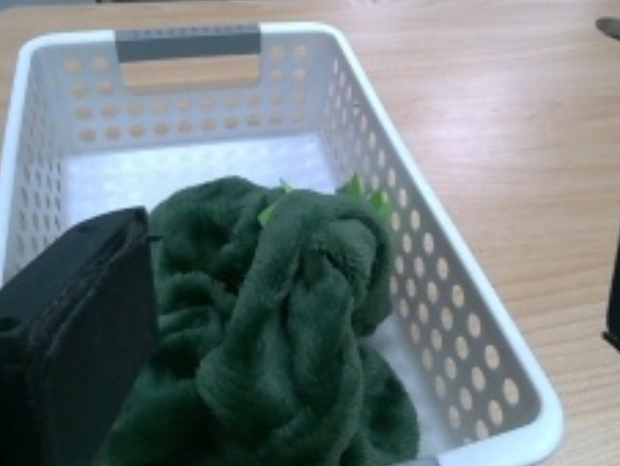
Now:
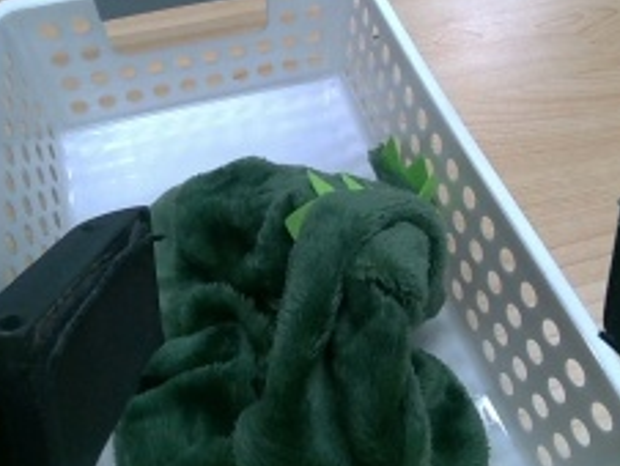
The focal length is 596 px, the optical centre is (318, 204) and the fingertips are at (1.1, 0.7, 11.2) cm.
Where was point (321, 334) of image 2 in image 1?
[279, 291]
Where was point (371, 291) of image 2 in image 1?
[323, 261]
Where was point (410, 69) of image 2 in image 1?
[374, 117]
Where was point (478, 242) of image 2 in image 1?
[421, 258]
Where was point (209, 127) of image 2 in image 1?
[200, 166]
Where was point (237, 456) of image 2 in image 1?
[199, 384]
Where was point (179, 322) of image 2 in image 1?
[158, 304]
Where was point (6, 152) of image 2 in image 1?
[24, 166]
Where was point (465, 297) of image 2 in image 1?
[409, 312]
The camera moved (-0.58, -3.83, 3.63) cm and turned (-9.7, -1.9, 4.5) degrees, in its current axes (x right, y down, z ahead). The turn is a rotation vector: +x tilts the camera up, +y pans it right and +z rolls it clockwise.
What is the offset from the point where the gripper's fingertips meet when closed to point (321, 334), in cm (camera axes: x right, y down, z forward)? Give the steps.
In image 1: (279, 291)
Lens distortion: small
Corrected for the turn = (279, 291) rotated by (9.7, 1.9, -4.5) degrees = (302, 192)
Shift in y = 192 - 334 = -142 px
Pixels from centre = 192 - 204 = -12 px
Depth = (focal length × move down - pixels from centre × move ahead) / shift = (596 × (-3.83) - (-12) × 3.63) / (-142) = (-2282.68 - (-43.56)) / (-142) = -2239.12 / (-142) = 15.8 cm
Right of the camera = (x - centre x) × depth / focal length = (321 - 318) × 15.8 / 596 = 0.1 cm
Down from the camera = (y - centre y) × depth / focal length = (334 - 204) × 15.8 / 596 = 3.4 cm
From the fingertips = (right, down, depth) - fingertips = (0.1, 3.4, 15.8) - (1.1, 0.7, 11.2) = (-1.0, 2.7, 4.6) cm
Between the fingers? no
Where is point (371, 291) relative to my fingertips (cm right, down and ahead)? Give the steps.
In image 1: (323, 261)
Lens distortion: small
Corrected for the turn = (323, 261) rotated by (9.7, 1.9, -4.5) degrees = (343, 159)
Shift in y = 159 - 291 = -132 px
Pixels from centre = 159 - 204 = -45 px
Depth = (focal length × move down - pixels from centre × move ahead) / shift = (596 × (-3.83) - (-45) × 3.63) / (-132) = (-2282.68 - (-163.35)) / (-132) = -2119.33 / (-132) = 16.1 cm
Right of the camera = (x - centre x) × depth / focal length = (371 - 318) × 16.1 / 596 = 1.4 cm
Down from the camera = (y - centre y) × depth / focal length = (291 - 204) × 16.1 / 596 = 2.4 cm
From the fingertips = (right, down, depth) - fingertips = (1.4, 2.4, 16.1) - (1.1, 0.7, 11.2) = (0.3, 1.7, 4.9) cm
Between the fingers? no
